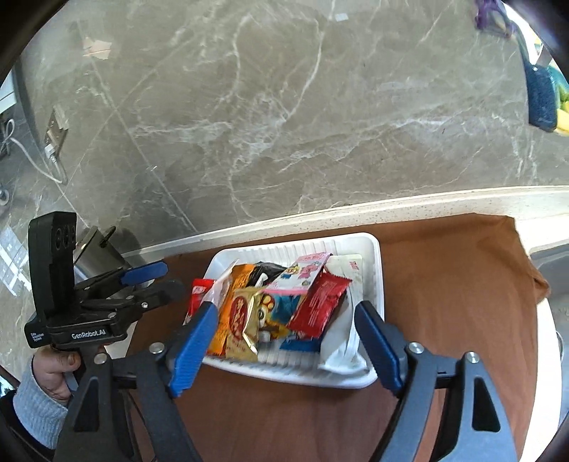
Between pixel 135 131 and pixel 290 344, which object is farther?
pixel 135 131

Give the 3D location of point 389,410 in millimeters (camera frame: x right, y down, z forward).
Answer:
(105, 164, 153)

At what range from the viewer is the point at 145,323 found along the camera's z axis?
1.166 ft

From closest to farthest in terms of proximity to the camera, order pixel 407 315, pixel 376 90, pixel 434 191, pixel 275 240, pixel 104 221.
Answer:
pixel 376 90
pixel 407 315
pixel 434 191
pixel 275 240
pixel 104 221

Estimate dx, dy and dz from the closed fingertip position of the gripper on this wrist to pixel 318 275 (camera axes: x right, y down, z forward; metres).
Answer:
(0.037, -0.003, 0.117)

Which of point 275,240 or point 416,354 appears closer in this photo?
point 416,354

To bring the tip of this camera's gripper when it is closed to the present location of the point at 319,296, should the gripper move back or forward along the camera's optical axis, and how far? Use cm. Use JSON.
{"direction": "forward", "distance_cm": 8.6}

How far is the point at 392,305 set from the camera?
231 millimetres

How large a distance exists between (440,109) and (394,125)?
6.8 centimetres

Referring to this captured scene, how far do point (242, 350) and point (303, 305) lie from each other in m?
0.084

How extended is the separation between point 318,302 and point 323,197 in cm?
15.6

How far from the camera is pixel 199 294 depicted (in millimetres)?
284

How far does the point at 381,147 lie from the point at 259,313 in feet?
0.813

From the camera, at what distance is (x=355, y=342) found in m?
0.174

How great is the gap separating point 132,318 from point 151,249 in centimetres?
42.0

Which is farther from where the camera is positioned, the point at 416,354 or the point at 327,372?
the point at 327,372

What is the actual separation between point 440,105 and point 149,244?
631 mm

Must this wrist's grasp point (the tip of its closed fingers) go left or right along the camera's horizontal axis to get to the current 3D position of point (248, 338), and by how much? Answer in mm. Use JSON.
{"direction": "left", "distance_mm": 40}

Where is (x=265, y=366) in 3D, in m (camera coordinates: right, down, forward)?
(-0.024, 0.137, 0.223)

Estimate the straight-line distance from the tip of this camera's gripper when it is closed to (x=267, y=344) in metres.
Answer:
0.155

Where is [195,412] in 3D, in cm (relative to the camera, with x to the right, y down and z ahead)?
(-12.3, 22.6, 21.4)

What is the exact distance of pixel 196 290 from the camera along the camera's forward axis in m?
0.290

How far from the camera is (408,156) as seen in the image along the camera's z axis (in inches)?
8.90

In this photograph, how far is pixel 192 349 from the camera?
0.076m

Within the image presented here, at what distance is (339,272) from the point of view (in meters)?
0.256

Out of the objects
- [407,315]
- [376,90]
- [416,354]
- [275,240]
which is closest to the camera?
[416,354]

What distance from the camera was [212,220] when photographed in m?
0.374
